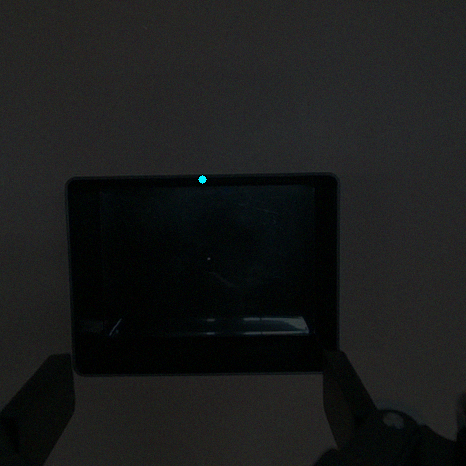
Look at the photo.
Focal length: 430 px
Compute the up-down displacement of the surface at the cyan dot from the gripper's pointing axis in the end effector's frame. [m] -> Roughly 0.047m up.
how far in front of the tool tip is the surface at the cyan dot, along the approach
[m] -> Approximately 0.405m.
